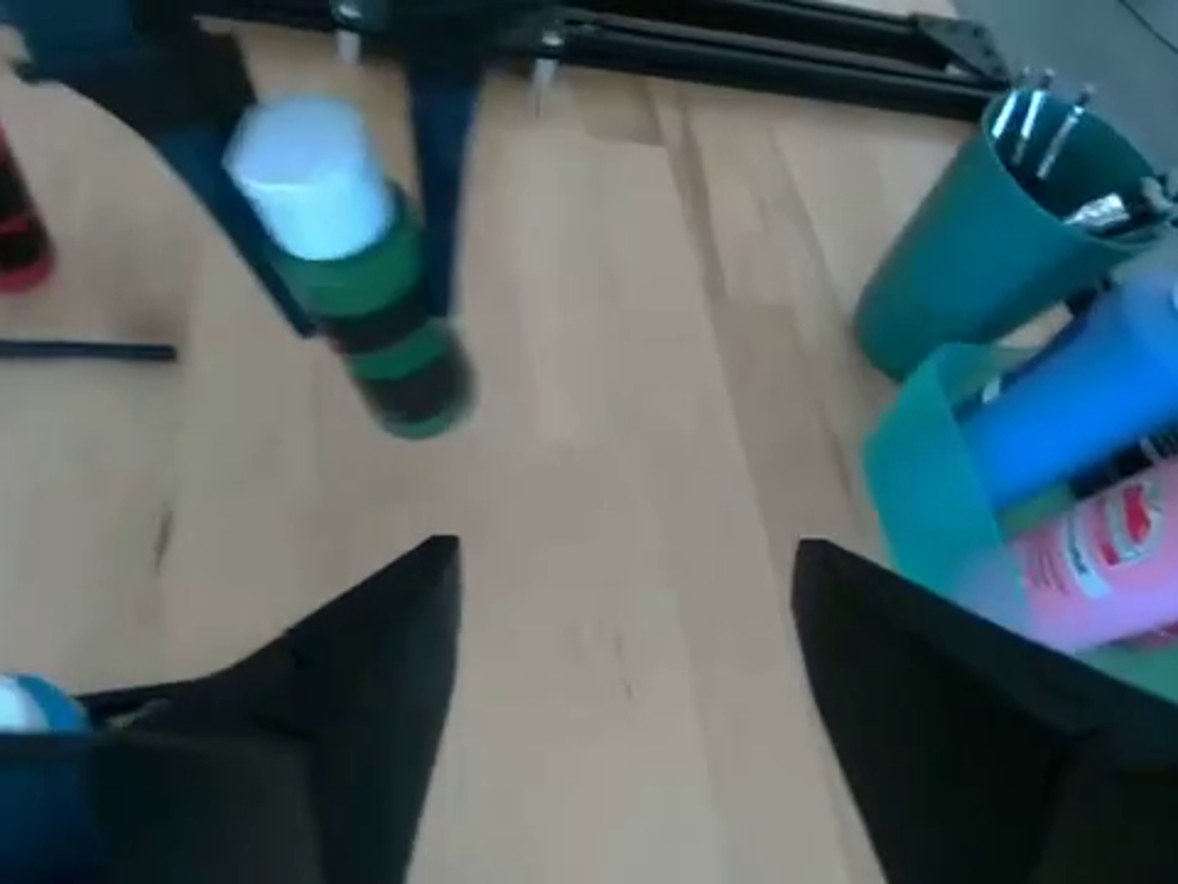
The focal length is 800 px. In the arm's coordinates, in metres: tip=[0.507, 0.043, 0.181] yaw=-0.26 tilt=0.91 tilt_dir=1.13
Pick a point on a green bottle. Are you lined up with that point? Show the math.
Green bottle: at (337, 217)
Going straight down, the gripper lands at: (468, 769)
Gap right in the picture ≈ -0.051 m
Gap up in the picture ≈ 0.080 m
Picture right, in the arm's axes = (cos(yaw), sin(yaw)) = (cos(-0.26), sin(-0.26)) = (0.966, -0.257)
Picture up, in the arm's axes = (-sin(yaw), cos(yaw)) = (0.257, 0.966)
Move = gap right · picture right + gap up · picture up = -0.051 · (0.966, -0.257) + 0.080 · (0.257, 0.966) = (-0.029, 0.090) m
New position = tip + move = (0.507, 0.043) + (-0.029, 0.090) = (0.478, 0.133) m
Length of the move = √((-0.029)² + 0.090²) = 0.095 m
Lined up (within 0.02 m)? 0.095 ≥ 0.02, so no
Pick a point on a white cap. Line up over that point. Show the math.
White cap: at (305, 170)
Going straight down, the gripper lands at: (468, 769)
Gap right in the picture ≈ -0.057 m
Gap up in the picture ≈ 0.082 m
Picture right, in the arm's axes = (cos(yaw), sin(yaw)) = (cos(-0.26), sin(-0.26)) = (0.966, -0.257)
Picture up, in the arm's axes = (-sin(yaw), cos(yaw)) = (0.257, 0.966)
Move = gap right · picture right + gap up · picture up = -0.057 · (0.966, -0.257) + 0.082 · (0.257, 0.966) = (-0.034, 0.094) m
New position = tip + move = (0.507, 0.043) + (-0.034, 0.094) = (0.473, 0.137) m
Length of the move = √((-0.034)² + 0.094²) = 0.100 m
Lined up already (within 0.02 m)? 0.100 ≥ 0.02, so no
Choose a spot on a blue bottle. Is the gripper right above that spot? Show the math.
Blue bottle: at (1149, 354)
Going straight down, the gripper lands at: (468, 769)
Gap right in the picture ≈ 0.199 m
Gap up in the picture ≈ 0.114 m
Picture right, in the arm's axes = (cos(yaw), sin(yaw)) = (cos(-0.26), sin(-0.26)) = (0.966, -0.257)
Picture up, in the arm's axes = (-sin(yaw), cos(yaw)) = (0.257, 0.966)
Move = gap right · picture right + gap up · picture up = 0.199 · (0.966, -0.257) + 0.114 · (0.257, 0.966) = (0.222, 0.059) m
New position = tip + move = (0.507, 0.043) + (0.222, 0.059) = (0.729, 0.102) m
Length of the move = √(0.222² + 0.059²) = 0.230 m
Lined up (within 0.02 m)? 0.230 ≥ 0.02, so no
